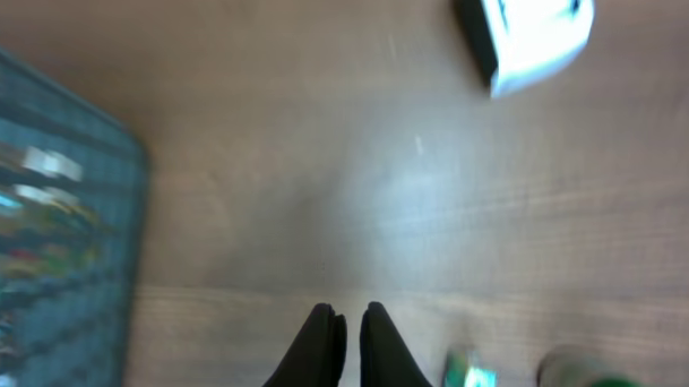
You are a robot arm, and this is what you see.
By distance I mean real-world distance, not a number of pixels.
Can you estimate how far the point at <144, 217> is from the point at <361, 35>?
0.300m
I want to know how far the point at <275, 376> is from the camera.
0.060m
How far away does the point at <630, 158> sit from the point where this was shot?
0.375m
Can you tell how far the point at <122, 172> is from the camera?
0.355m
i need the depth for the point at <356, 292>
0.374m
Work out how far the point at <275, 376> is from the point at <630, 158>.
0.442m
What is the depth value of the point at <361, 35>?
0.389m
